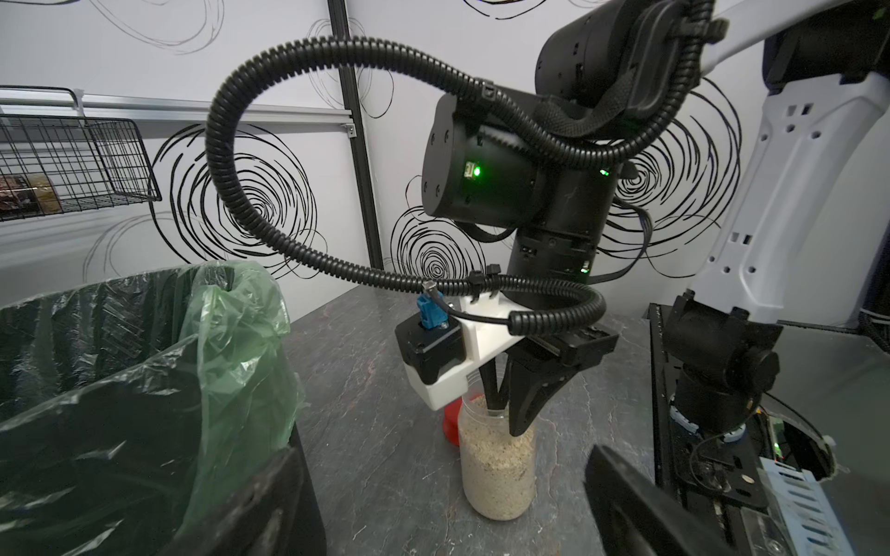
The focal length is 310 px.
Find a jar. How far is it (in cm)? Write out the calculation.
Location: (496, 454)
Endpoints: (459, 446), (534, 447)
Size in pixels = √((534 - 459)² + (447 - 446)²) = 75 px
Physical size ≈ 6.8 cm
Depth = focal length · physical size / size in pixels = 310 · 6.8 / 75 = 28.1 cm
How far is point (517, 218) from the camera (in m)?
0.192
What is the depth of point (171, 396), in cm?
13.7
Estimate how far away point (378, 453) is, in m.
0.385
